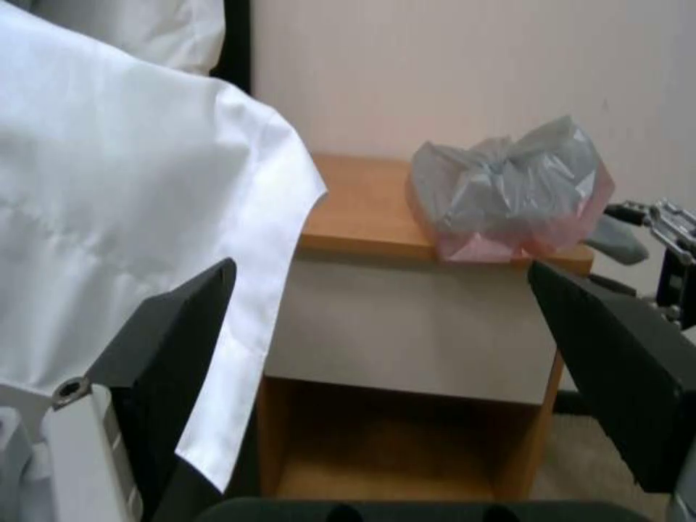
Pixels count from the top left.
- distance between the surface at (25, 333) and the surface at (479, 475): 66.2 centimeters
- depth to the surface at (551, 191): 29.7 centimeters
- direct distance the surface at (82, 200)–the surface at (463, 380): 41.5 centimeters
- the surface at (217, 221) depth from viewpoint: 14.7 centimeters
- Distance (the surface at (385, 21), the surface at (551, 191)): 44.3 centimeters
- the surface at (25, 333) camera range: 13.2 centimeters
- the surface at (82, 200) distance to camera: 13.2 centimeters
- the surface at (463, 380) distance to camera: 44.2 centimeters
